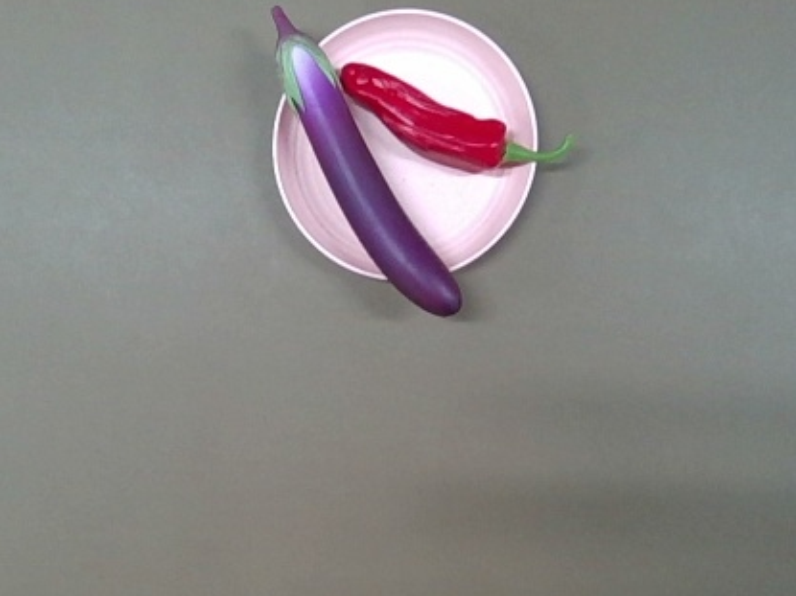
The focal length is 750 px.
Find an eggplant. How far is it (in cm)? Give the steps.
Pixel: (380, 223)
Endpoints: (278, 34), (438, 315)
Size in pixels = sqrt((438 - 278)^2 + (315 - 34)^2) = 323 px
Actual size: about 22.8 cm
Depth = focal length * actual size / size in pixels = 750 * 22.8 / 323 = 52.9 cm
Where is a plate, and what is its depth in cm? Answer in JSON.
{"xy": [440, 54], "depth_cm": 56.0}
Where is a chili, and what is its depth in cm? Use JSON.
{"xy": [440, 131], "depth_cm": 54.4}
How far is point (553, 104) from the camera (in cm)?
57.2
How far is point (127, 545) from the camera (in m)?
0.635
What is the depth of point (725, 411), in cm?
59.7
